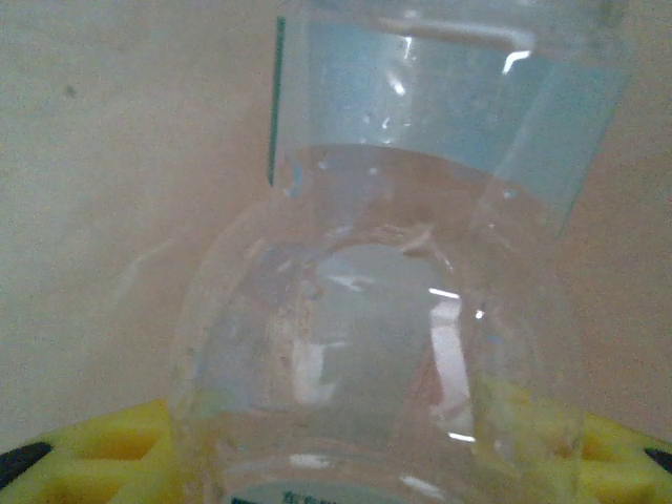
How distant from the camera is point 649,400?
0.262m

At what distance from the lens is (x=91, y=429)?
66 mm

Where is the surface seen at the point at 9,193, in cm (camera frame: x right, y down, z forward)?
(-10.7, -1.9, 13.3)

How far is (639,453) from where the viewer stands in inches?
2.40

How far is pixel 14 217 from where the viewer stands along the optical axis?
136 mm

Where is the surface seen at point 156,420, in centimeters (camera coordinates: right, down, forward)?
(-3.1, 3.0, 7.1)

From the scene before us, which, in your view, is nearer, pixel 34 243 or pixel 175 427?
pixel 175 427

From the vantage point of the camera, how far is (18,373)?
0.460ft

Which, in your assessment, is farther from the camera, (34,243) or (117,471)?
(34,243)

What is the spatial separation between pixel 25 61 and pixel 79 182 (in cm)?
3.9

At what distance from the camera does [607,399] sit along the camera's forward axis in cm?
26.4

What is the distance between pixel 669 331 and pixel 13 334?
34.0 centimetres

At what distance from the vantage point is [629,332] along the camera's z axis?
25.5 cm

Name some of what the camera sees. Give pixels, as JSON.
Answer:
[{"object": "clear plastic bottle", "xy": [420, 263]}]

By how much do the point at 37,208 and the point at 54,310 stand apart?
37 millimetres

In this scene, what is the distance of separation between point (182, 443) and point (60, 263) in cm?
11.2

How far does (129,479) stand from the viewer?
5.8cm
